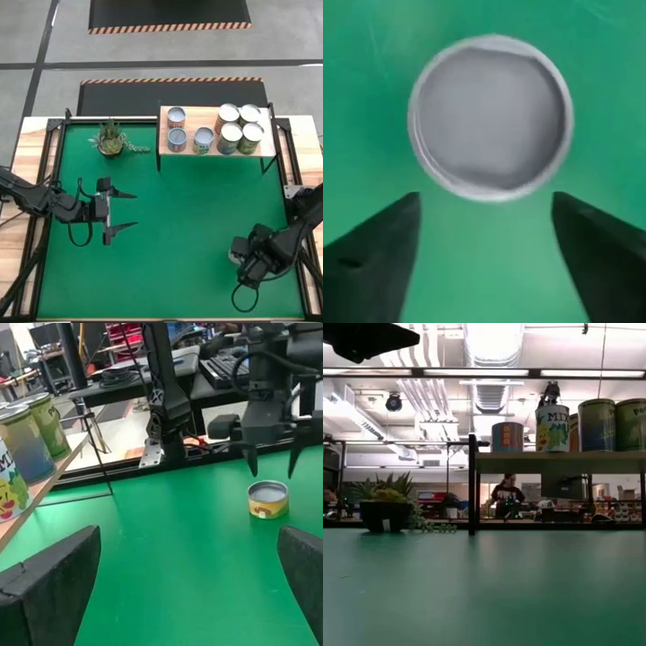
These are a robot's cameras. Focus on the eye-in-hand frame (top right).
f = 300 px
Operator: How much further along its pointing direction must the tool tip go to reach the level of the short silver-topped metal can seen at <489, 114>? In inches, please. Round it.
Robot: Roughly 1 inch
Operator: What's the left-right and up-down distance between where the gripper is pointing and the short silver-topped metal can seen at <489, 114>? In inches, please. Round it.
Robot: Left 0 inches, up 1 inch
